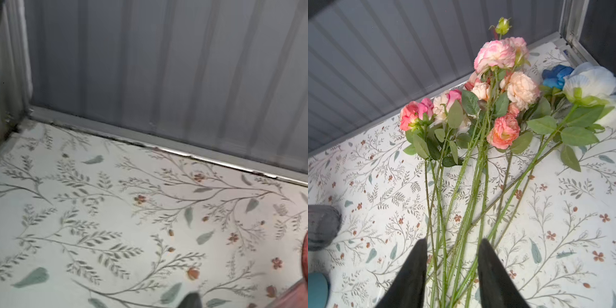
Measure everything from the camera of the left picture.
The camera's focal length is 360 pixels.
Question: Which one is less deep in the scene, the surface at (x=9, y=266) or the surface at (x=16, y=99)? Answer in a sentence.
Answer: For the surface at (x=9, y=266) versus the surface at (x=16, y=99), closer to the camera is the surface at (x=9, y=266).

Question: Would you say the surface at (x=125, y=257) sits under 0.28 metres away from the camera?
Answer: no

Question: What is the distance between the camera and the surface at (x=194, y=151)? A rough figure will do. Answer in a sentence.
Answer: From the viewpoint of this photo, the surface at (x=194, y=151) is 0.63 metres away.

Question: I'd like the distance from the camera to the surface at (x=128, y=210). A rough figure will do. Answer in a sentence.
Answer: By my estimate, the surface at (x=128, y=210) is 0.55 metres from the camera.

Question: Depth reading at the surface at (x=22, y=173)? A rough figure will do. Answer in a sentence.
Answer: Relative to the camera, the surface at (x=22, y=173) sits at a depth of 0.59 metres.

Question: Give an estimate of the distance between the surface at (x=125, y=257) and the surface at (x=22, y=173). A rough figure will do. Answer in a sentence.
Answer: The distance separating the surface at (x=125, y=257) and the surface at (x=22, y=173) is roughly 0.18 metres.

